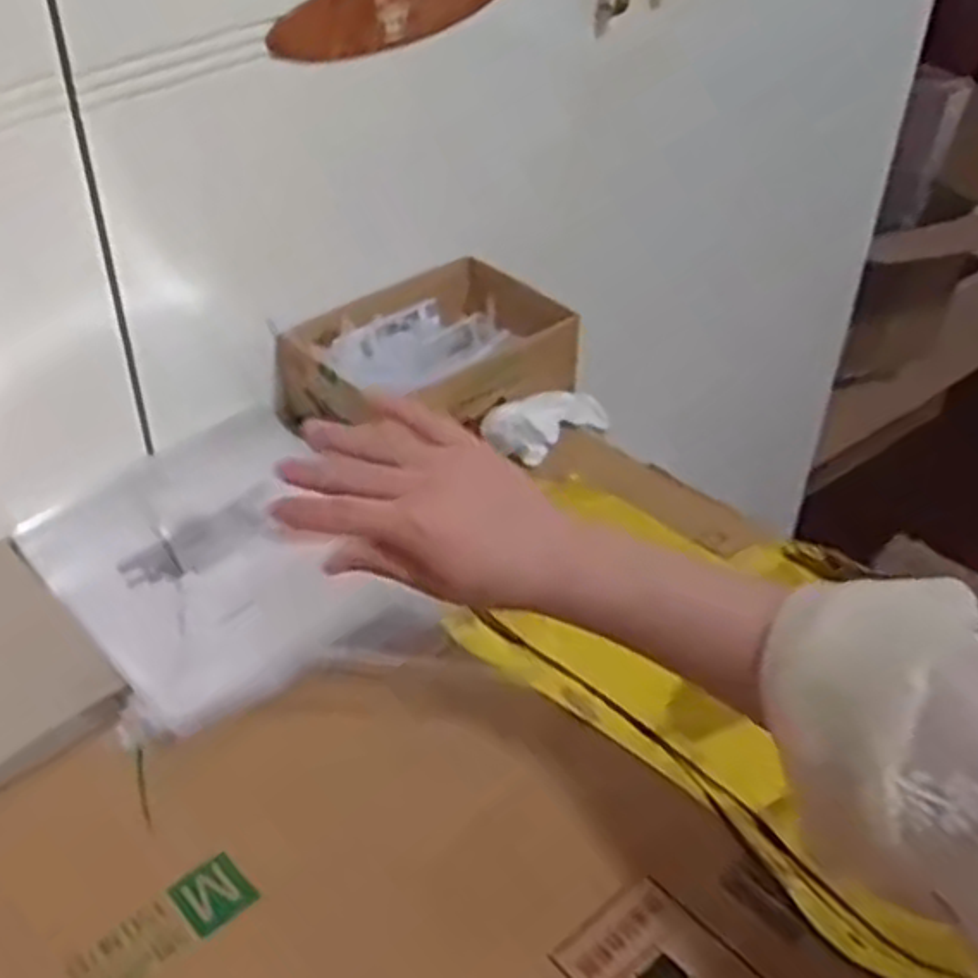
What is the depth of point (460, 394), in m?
0.759
